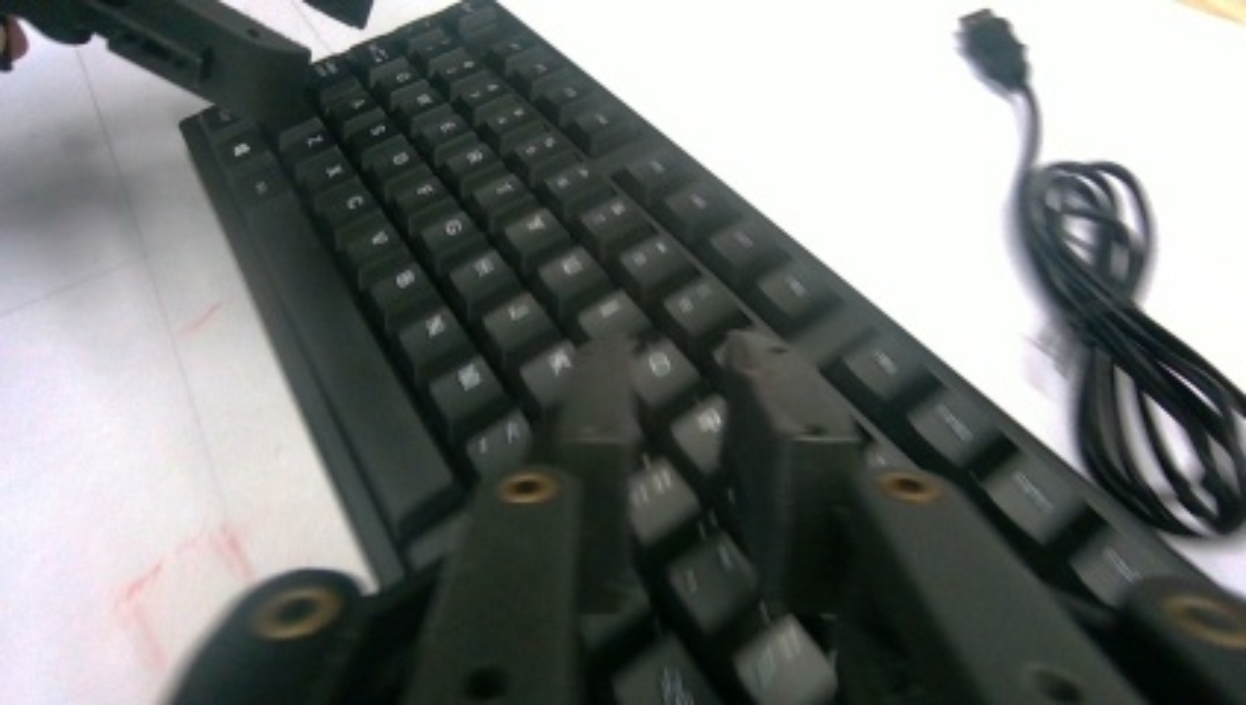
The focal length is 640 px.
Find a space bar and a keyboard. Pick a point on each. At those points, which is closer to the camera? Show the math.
Space bar: at (392, 445), depth ≈ 14.2 cm
Keyboard: at (474, 224), depth ≈ 18.6 cm
Comparison: 14.2 < 18.6
Answer: space bar
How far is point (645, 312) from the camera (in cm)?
16.0
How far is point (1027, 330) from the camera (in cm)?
17.3
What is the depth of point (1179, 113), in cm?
22.3
